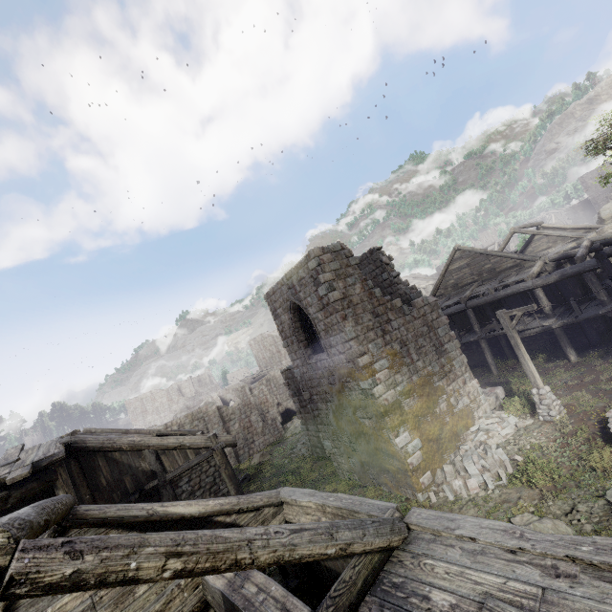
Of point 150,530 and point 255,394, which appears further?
point 255,394

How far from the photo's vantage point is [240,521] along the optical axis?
7.98 meters

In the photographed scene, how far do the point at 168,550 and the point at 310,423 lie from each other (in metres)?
18.2

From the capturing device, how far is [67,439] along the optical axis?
1102cm

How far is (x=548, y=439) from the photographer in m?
11.6

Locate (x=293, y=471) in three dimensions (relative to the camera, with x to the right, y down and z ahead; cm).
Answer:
(-87, 1115, 2056)

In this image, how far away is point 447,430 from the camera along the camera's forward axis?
43.1 ft

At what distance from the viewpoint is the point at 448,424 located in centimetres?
1326

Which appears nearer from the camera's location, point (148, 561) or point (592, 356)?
point (148, 561)

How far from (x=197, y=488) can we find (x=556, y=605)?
1300 centimetres

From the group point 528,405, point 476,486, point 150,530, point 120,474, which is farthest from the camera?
point 528,405

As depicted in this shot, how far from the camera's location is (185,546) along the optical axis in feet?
11.1

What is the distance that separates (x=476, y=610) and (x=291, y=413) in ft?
117

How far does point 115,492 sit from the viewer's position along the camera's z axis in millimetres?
11625

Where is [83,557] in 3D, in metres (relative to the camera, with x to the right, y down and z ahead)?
(-2.12, 2.40, 2.92)

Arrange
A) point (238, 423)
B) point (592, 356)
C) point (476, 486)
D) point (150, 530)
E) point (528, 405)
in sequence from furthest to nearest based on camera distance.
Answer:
point (238, 423)
point (592, 356)
point (528, 405)
point (476, 486)
point (150, 530)

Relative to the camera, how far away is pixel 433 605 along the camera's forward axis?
12.5ft

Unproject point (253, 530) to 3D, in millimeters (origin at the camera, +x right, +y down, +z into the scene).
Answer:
(-668, 2874, 3922)

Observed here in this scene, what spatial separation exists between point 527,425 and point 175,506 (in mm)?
13859

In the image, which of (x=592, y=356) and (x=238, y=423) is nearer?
(x=592, y=356)

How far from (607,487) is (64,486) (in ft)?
51.7

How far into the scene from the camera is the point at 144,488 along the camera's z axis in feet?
38.6

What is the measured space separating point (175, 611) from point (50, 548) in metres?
5.64
